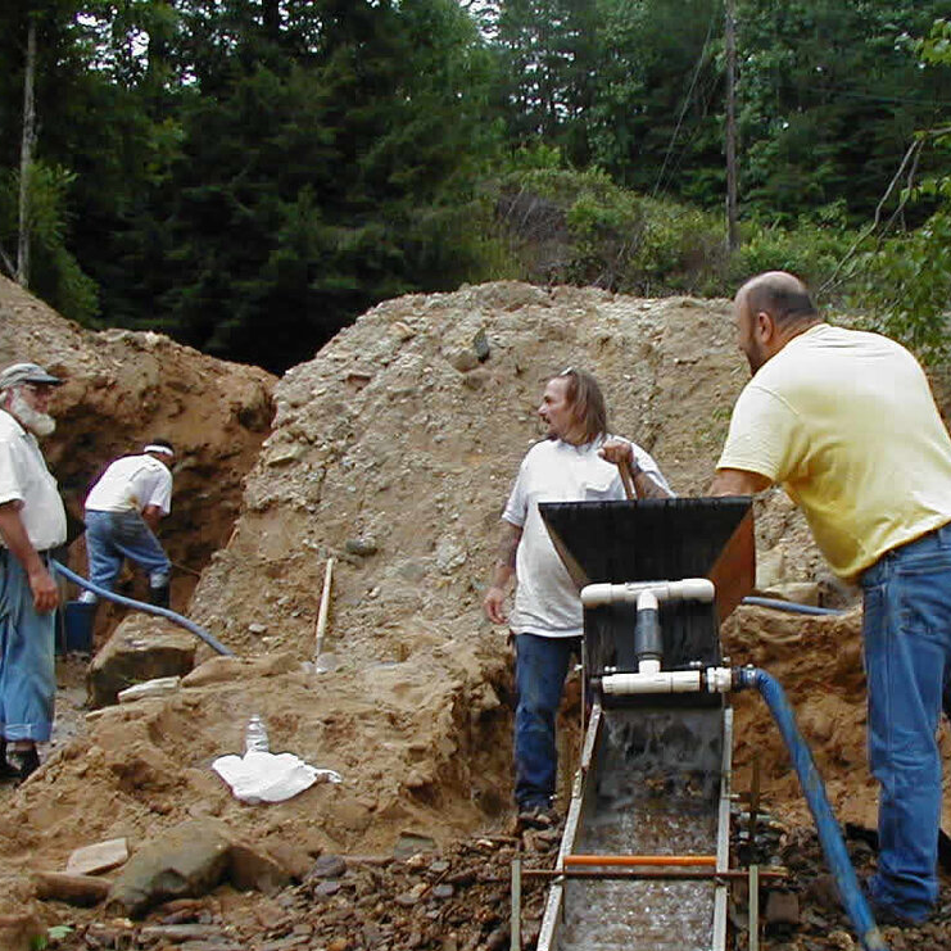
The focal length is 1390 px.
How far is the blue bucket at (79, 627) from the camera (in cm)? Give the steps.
Edges: (77, 600), (77, 653)
Physical size ≈ 37.2 cm
Size in the image = 653 - 600 = 53 px
Distance from the camera = focal length × physical size / size in the image = 1390 × 37.2 / 53 = 975.6 cm
